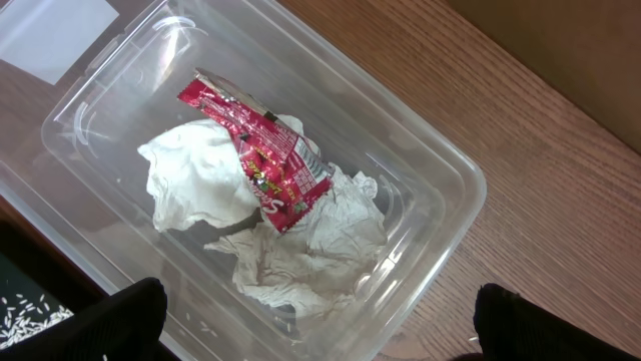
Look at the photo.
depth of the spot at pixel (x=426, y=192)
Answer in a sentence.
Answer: It's 0.280 m away.
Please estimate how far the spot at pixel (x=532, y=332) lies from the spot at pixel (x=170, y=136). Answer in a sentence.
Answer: It comes to 0.266 m.
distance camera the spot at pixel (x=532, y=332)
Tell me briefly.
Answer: Estimated at 0.071 m.
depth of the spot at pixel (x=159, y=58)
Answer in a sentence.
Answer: The depth is 0.298 m.
